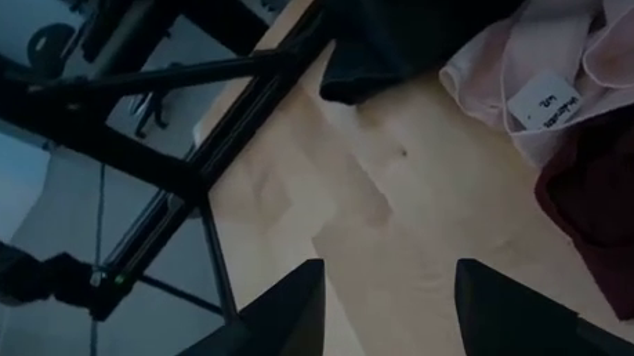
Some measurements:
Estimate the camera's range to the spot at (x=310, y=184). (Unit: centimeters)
48.3 centimeters.
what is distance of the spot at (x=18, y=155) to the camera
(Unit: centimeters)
547.1 centimeters.
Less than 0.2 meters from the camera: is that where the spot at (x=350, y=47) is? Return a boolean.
False
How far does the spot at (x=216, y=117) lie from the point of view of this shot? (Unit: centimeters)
72.8 centimeters.
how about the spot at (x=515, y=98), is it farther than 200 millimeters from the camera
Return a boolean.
True
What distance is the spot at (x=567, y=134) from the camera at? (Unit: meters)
0.248 meters.
